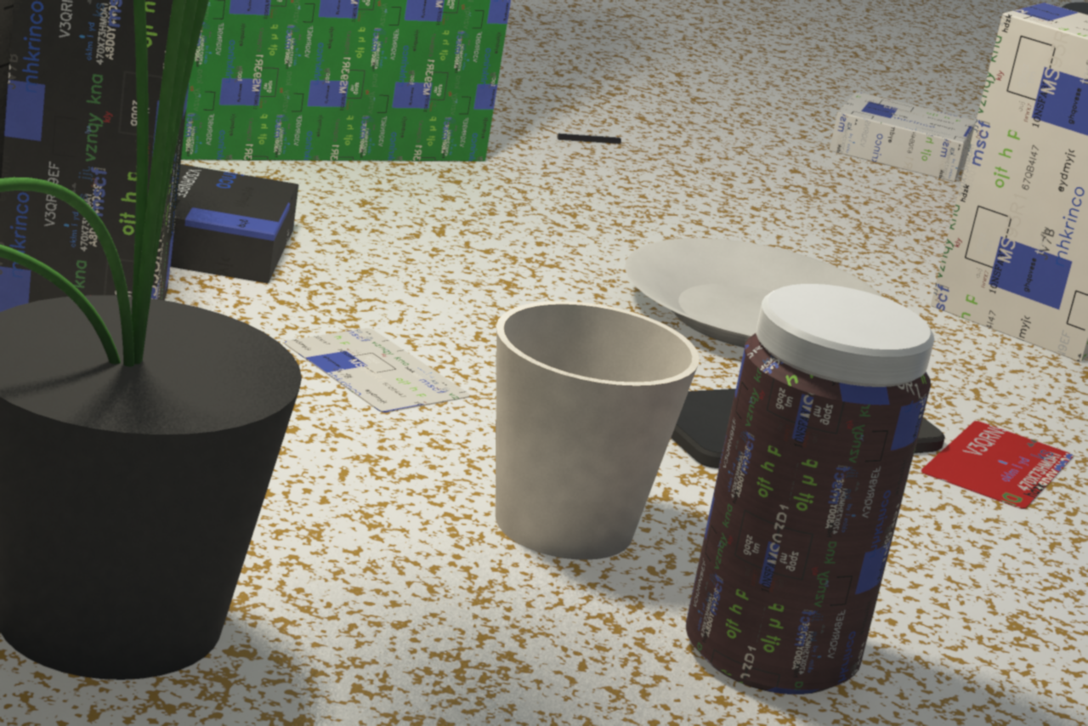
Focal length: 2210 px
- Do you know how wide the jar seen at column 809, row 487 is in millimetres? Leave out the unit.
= 70
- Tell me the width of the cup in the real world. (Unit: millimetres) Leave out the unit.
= 74
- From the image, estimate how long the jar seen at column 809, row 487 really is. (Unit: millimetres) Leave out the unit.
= 158
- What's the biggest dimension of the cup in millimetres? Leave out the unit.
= 113
